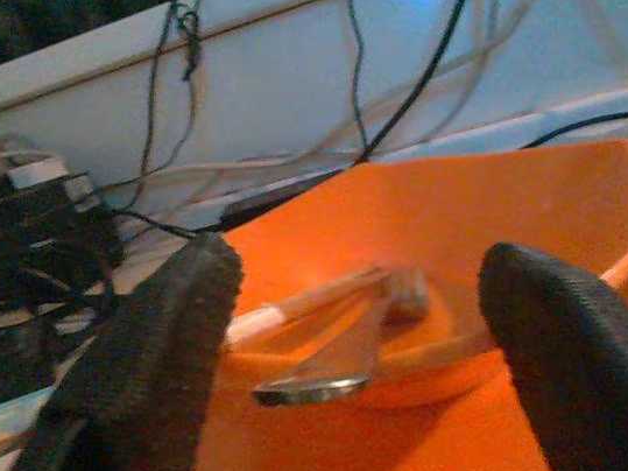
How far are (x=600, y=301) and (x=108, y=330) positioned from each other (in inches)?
2.87

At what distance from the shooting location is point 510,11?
1.339ft

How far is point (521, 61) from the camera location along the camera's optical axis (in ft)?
1.415

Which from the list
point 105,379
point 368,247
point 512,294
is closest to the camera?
point 105,379

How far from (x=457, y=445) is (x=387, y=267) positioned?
12.1 centimetres

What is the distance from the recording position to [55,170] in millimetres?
474

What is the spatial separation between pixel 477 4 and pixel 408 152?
14.6 cm

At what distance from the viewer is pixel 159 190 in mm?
524

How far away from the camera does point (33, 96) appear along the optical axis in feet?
1.704

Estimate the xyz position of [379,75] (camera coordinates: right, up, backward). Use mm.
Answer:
(62, 151, -439)

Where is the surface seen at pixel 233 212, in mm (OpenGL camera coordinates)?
(-78, 22, -460)

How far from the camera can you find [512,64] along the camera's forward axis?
1.423 feet

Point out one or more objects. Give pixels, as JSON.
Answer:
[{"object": "spoon", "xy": [340, 368]}]

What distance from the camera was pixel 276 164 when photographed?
1.608 feet

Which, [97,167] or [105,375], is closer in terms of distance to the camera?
[105,375]

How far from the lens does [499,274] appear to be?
96 mm

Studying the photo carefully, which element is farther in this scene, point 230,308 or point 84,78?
point 84,78

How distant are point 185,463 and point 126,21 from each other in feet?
1.588
